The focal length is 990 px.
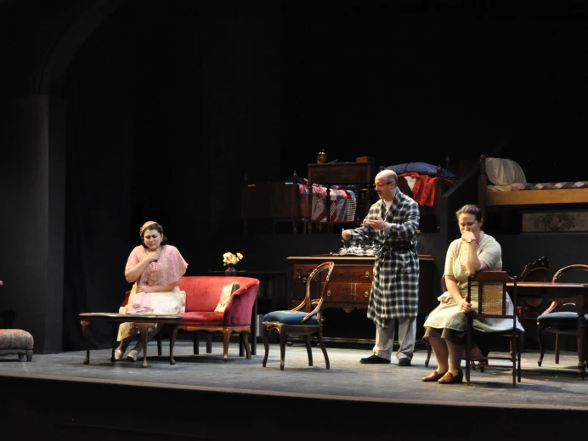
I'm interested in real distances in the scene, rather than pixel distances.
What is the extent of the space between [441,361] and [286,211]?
4.84m

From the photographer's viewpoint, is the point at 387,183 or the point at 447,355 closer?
the point at 447,355

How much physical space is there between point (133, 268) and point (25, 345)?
1103mm

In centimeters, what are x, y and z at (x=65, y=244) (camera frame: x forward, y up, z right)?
(935, -22, -216)

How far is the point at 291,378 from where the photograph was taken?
22.8 feet

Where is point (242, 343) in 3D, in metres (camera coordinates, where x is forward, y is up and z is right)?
(8.63, -1.07, -0.45)

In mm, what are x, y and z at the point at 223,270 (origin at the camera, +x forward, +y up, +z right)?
(11026, -557, -789)

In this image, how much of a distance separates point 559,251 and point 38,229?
494 centimetres

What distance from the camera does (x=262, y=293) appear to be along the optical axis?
422 inches

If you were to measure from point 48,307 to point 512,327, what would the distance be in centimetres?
430

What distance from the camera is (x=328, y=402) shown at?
5.25 meters

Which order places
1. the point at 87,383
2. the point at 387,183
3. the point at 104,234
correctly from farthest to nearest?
the point at 104,234 → the point at 387,183 → the point at 87,383

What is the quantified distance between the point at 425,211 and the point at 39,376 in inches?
216

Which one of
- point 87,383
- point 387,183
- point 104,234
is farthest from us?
point 104,234

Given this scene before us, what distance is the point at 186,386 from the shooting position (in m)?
5.90

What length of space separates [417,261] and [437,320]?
57.3 inches

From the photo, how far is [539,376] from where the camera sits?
23.4 feet

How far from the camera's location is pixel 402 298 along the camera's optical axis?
25.7 ft

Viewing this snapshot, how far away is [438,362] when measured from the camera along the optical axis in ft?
22.0

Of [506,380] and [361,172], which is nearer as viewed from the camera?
[506,380]

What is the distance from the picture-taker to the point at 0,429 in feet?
21.0

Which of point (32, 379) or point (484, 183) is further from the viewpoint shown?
point (484, 183)

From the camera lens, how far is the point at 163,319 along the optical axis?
24.9 ft
